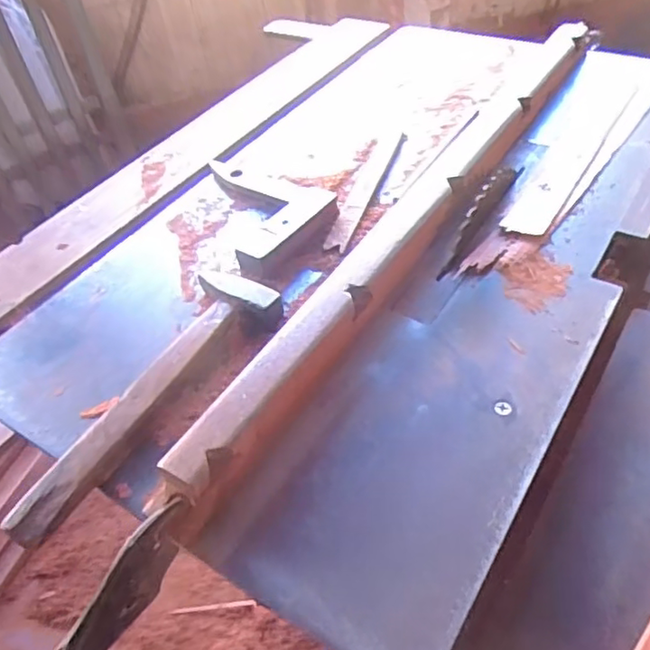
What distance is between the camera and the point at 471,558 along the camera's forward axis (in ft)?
1.35

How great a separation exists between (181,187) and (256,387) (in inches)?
15.60

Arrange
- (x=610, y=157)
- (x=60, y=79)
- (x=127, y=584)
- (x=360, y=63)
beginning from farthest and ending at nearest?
(x=60, y=79) → (x=360, y=63) → (x=610, y=157) → (x=127, y=584)

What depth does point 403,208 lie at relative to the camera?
62.6 centimetres

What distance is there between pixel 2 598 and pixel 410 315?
1138 millimetres

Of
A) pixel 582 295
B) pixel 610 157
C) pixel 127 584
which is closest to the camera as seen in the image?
pixel 127 584

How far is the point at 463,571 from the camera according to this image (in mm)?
405

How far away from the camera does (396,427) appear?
48.9 centimetres

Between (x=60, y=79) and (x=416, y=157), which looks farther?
(x=60, y=79)

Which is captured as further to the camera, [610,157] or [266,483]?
[610,157]

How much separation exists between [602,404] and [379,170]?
0.38 m

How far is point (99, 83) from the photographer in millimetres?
2002

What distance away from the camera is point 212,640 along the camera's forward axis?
1119 millimetres

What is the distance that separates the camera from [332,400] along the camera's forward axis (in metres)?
0.51

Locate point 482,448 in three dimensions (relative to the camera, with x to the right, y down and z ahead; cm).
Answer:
(12.0, 9.4, 46.7)

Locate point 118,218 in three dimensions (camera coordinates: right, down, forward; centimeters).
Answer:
(-25.3, -13.0, 74.7)

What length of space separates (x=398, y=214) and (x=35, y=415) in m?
0.39

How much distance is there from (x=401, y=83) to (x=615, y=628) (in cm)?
75.1

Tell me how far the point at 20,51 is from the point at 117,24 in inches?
20.12

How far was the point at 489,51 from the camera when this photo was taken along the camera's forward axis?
979 mm

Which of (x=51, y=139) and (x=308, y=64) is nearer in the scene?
(x=308, y=64)

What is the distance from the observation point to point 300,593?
0.41 metres

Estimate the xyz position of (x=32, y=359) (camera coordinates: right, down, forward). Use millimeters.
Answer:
(-283, 34, 588)
